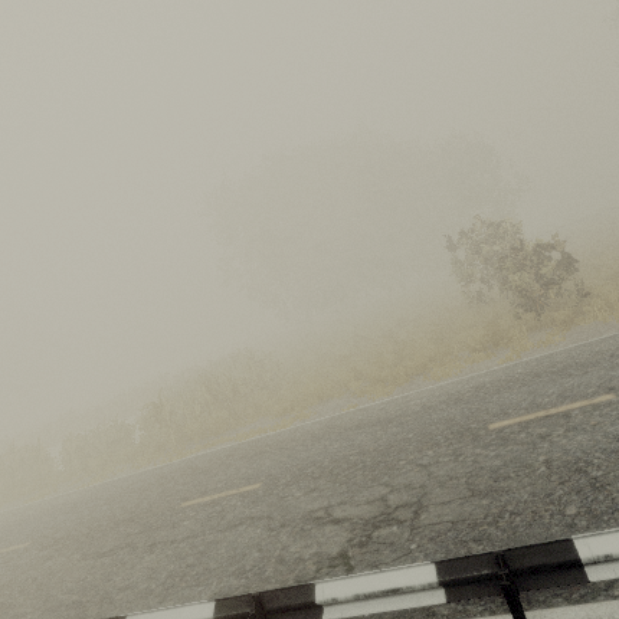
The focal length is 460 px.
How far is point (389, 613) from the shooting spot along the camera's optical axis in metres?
4.49

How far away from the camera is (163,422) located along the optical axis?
16227mm

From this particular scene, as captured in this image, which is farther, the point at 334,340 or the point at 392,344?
the point at 334,340

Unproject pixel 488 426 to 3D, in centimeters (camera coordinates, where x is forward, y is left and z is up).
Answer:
(731, -275, -176)

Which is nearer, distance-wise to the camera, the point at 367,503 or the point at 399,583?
the point at 399,583

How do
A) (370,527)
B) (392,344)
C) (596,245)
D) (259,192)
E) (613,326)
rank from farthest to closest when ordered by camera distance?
1. (259,192)
2. (596,245)
3. (392,344)
4. (613,326)
5. (370,527)

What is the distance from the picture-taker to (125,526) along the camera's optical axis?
924cm

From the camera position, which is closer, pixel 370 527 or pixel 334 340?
pixel 370 527

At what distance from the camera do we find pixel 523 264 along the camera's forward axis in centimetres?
1405

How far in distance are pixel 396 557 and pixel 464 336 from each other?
11175mm

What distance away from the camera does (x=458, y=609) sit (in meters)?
4.24

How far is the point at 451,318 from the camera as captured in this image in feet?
63.8

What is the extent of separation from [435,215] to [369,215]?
31.4ft

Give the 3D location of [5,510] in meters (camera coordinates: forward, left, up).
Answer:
(15.81, 10.00, -6.50)

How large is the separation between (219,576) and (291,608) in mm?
2498

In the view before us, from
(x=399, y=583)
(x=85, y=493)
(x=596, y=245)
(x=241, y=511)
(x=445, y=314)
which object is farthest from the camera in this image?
(x=596, y=245)

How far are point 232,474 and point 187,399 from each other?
792 cm

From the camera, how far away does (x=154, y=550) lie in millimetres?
7643

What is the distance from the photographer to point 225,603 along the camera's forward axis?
4.34 metres

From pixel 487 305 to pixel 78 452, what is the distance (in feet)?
56.2

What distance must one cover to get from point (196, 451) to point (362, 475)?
8221mm
